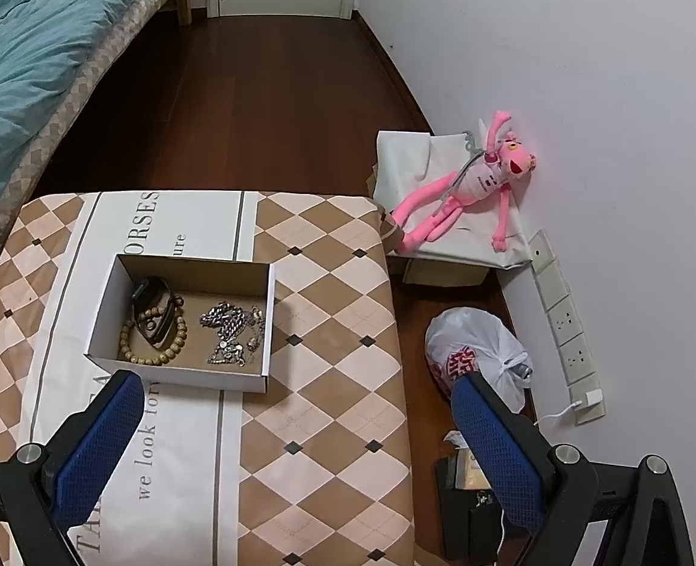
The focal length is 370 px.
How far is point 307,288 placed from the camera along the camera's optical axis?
44.3 centimetres

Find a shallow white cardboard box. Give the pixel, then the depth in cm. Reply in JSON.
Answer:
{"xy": [101, 323], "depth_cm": 31.1}

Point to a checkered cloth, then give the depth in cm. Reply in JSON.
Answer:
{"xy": [330, 341], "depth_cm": 41.5}

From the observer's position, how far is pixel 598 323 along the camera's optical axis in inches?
24.16

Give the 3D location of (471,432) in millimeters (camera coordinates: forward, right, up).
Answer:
(99, 37, -43)

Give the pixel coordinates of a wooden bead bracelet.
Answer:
[132, 350]

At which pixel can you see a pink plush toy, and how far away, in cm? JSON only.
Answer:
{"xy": [474, 184], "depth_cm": 84.7}

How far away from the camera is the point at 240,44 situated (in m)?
1.60

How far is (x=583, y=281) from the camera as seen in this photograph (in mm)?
657

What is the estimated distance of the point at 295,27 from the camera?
5.918 ft

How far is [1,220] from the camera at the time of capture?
42.2 cm

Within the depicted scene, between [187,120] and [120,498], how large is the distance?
4.318 ft

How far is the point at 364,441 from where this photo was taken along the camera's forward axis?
36.3cm

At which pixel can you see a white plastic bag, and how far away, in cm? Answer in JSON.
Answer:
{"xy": [474, 353], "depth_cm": 74.7}

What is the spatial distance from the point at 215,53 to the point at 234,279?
169.4 cm

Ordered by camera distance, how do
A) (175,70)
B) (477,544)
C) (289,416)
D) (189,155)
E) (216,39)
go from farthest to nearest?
1. (216,39)
2. (175,70)
3. (189,155)
4. (477,544)
5. (289,416)

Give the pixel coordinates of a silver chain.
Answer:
(234, 332)

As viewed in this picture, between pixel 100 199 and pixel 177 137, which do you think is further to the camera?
pixel 177 137

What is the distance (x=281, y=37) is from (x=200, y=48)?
18.13 inches

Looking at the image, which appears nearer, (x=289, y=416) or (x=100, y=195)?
(x=289, y=416)

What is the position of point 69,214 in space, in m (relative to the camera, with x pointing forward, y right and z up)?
(0.427, -0.406, 0.100)

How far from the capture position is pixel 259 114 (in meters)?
1.29

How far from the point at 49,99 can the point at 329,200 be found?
2.019 feet
